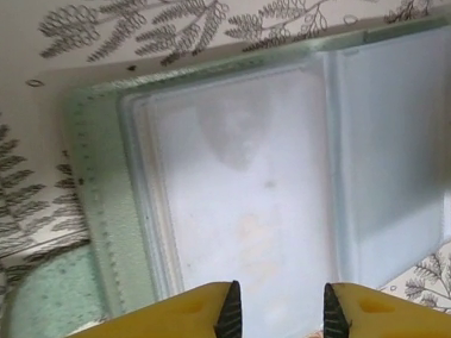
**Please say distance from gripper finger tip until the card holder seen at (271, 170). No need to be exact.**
Approx. 62 mm.

